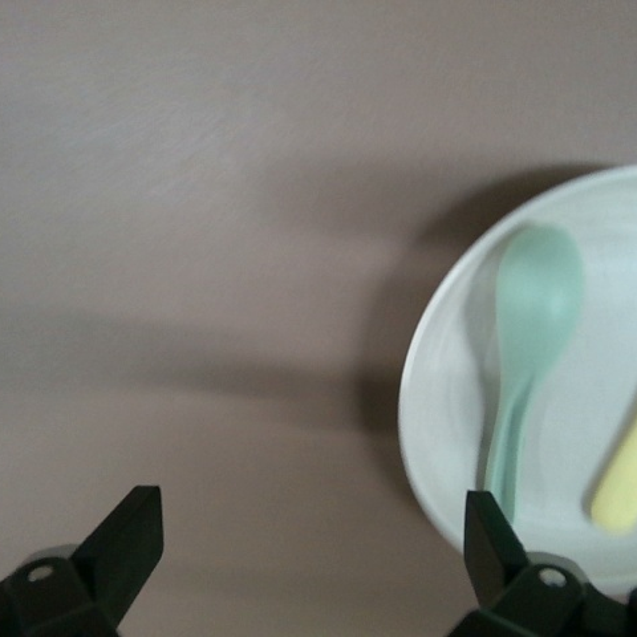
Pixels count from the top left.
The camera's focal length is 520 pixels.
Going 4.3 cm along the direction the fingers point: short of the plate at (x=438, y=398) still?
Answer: Yes
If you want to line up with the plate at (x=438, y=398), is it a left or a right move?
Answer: Right
